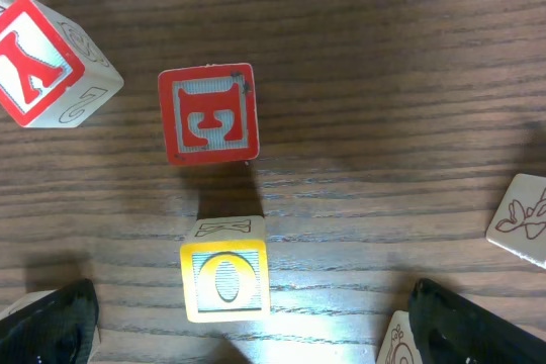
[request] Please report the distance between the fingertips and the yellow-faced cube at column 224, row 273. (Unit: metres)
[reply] 0.016 metres
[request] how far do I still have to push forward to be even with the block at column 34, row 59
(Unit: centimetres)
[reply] 3.8 centimetres
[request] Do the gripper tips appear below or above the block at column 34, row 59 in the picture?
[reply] Below
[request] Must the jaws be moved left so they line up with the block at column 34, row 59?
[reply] Yep
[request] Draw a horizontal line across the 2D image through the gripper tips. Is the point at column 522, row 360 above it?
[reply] Nope
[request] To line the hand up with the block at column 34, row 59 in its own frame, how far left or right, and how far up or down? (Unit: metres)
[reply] Left: 0.066 metres; up: 0.062 metres
